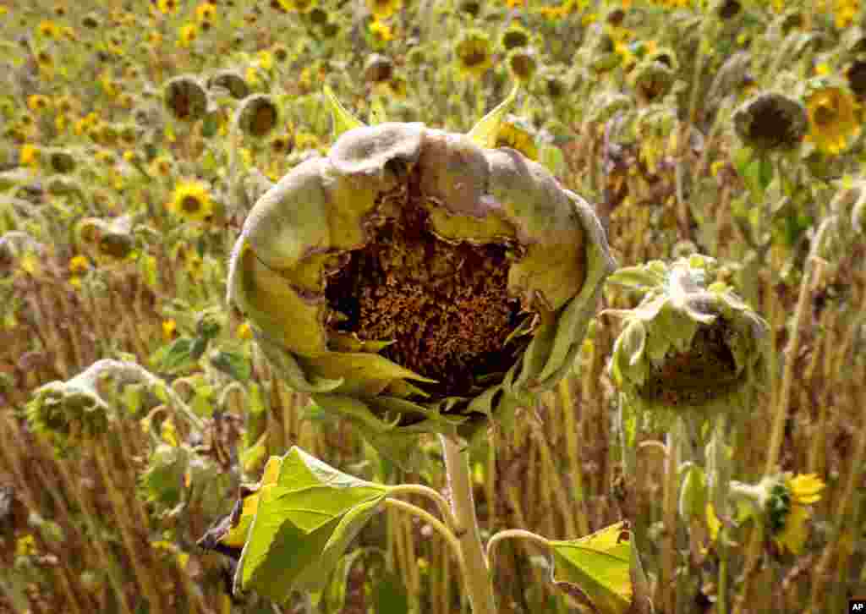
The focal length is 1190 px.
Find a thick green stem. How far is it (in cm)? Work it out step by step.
Position in the image: (468, 529)
Opposite edges: (450, 439), (485, 612)
Apparent size = √((485 − 450)² + (612 − 439)²) = 177 px
Real size ≈ 8.6 cm
Depth = focal length × real size ÷ apparent size = 1190 × 8.6 ÷ 177 = 57.8 cm
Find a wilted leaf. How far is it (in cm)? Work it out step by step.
Position in the image: (304, 525)
Opposite edges: (245, 589), (346, 474)
Apparent size = √((346 − 245)² + (589 − 474)²) = 153 px
Real size ≈ 7.0 cm
Depth = focal length × real size ÷ apparent size = 1190 × 7.0 ÷ 153 = 54.4 cm
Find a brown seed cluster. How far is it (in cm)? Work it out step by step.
Position in the image: (430, 303)
Opposite edges: (355, 251), (511, 364)
Apparent size = √((511 − 355)² + (364 − 251)²) = 193 px
Real size ≈ 8.8 cm
Depth = focal length × real size ÷ apparent size = 1190 × 8.8 ÷ 193 = 54.3 cm
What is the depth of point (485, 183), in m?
0.50
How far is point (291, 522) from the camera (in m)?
0.55
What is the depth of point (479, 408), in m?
0.53
